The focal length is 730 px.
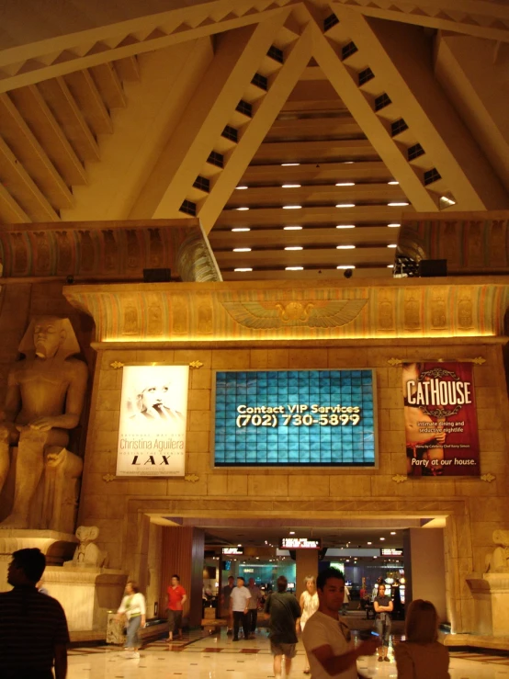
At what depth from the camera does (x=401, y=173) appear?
20.7m

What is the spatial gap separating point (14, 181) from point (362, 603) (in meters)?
14.8

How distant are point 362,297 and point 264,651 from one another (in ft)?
19.2

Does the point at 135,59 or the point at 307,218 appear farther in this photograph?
the point at 307,218

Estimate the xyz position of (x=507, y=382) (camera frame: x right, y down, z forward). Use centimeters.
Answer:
(442, 75, 1270)

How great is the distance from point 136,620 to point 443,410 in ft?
19.5

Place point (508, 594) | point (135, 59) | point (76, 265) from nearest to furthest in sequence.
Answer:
point (508, 594), point (76, 265), point (135, 59)

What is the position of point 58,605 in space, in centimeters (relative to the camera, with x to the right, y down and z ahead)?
(-84, 115, 314)

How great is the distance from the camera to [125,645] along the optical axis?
9164 mm

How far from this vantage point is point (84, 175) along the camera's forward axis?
17891mm

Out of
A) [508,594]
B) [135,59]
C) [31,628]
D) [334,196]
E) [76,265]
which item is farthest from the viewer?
[334,196]

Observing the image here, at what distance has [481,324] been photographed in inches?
492

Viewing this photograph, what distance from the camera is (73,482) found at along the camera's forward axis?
12.1 m

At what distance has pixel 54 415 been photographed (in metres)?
12.4

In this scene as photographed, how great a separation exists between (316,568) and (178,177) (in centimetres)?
1084

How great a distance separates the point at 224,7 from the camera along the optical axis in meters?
12.6

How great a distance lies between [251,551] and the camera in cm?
2034

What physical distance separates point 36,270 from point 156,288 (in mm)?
3239

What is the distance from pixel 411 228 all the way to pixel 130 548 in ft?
25.8

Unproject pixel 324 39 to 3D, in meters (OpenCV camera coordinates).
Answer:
(1.92, -8.19, 19.86)

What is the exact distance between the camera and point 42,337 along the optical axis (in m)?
12.6

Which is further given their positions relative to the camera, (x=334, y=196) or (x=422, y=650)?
(x=334, y=196)
